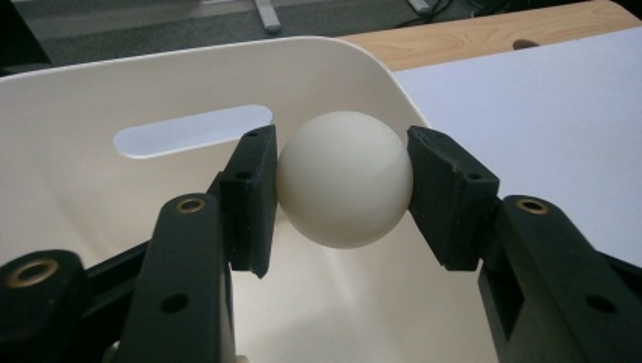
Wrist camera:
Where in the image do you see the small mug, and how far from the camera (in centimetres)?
The camera can't see the small mug from here.
Estimate depth: the cream ball at pixel (344, 180).
9.7 centimeters
